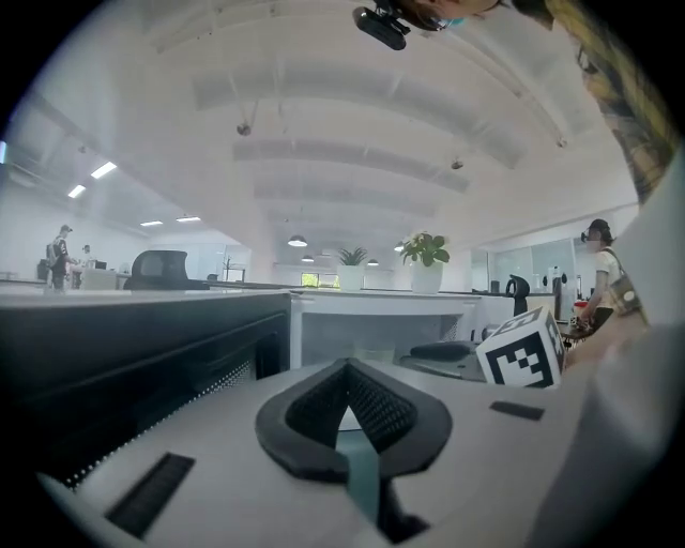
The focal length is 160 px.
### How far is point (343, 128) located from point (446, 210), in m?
3.68 meters.

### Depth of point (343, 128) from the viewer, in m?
2.27 meters.

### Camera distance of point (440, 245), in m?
0.31 meters.

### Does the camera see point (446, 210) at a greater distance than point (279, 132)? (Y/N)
Y.

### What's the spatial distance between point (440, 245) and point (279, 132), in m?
3.49 meters.

